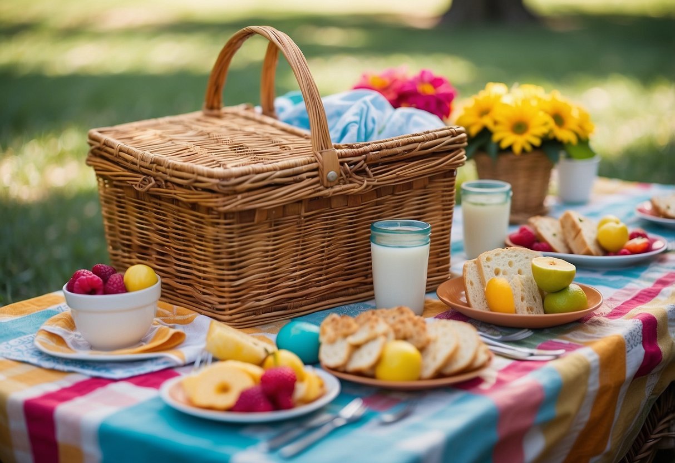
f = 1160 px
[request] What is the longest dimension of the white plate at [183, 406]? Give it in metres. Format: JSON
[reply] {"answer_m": 0.2}
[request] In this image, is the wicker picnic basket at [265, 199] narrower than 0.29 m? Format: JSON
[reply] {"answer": false}
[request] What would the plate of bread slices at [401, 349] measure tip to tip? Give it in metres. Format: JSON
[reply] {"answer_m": 0.2}
